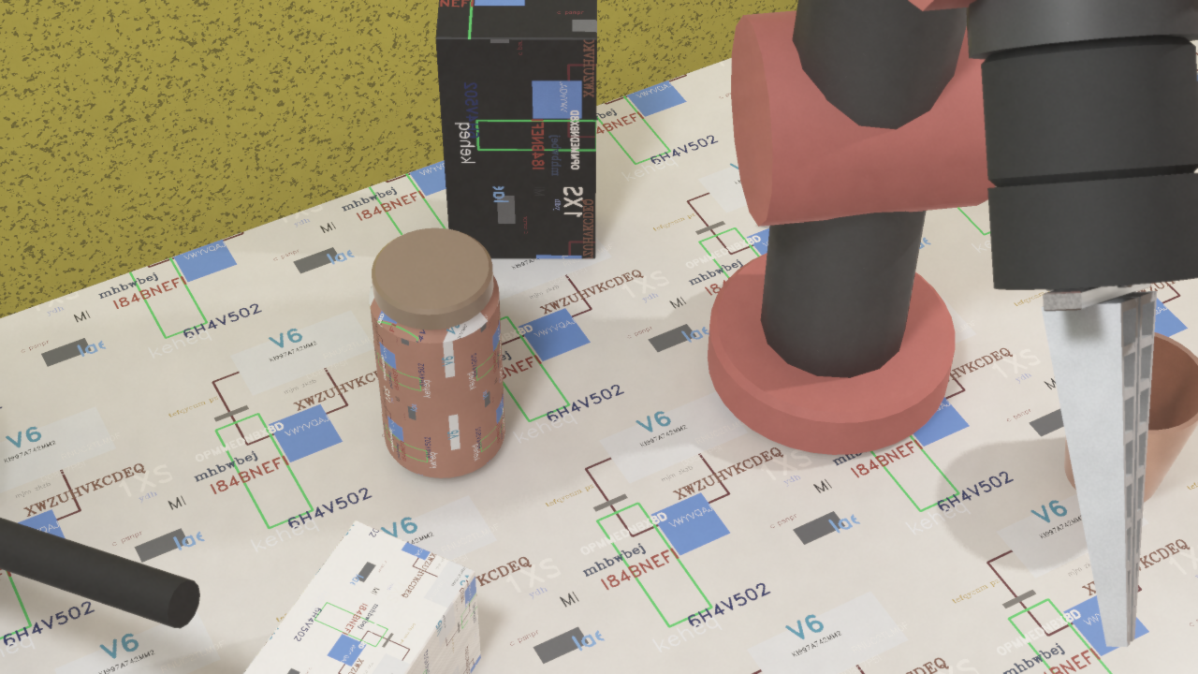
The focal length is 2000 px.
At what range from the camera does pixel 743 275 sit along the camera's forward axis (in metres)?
1.144

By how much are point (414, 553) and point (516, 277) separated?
0.273 metres

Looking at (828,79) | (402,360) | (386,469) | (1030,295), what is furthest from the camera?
(1030,295)

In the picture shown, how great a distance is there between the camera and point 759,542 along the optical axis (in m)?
1.060

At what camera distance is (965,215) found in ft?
4.032

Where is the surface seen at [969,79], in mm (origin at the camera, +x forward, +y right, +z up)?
(956, 177, 123)

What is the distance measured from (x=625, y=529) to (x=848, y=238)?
7.73 inches

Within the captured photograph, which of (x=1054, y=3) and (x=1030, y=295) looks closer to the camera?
(x=1054, y=3)

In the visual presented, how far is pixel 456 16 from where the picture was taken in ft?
3.571

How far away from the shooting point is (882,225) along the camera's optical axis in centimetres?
100.9

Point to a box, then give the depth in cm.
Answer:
[520,124], 112.1 cm

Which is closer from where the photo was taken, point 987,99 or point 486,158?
point 987,99

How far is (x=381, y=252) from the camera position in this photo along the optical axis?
1.015 metres

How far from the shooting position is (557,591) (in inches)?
40.87

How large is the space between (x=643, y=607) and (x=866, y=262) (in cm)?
21.1

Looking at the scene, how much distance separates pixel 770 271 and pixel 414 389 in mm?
203

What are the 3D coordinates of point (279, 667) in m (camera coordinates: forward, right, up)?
(0.915, -0.146, -0.152)

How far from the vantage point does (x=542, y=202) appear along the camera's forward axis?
1166 millimetres
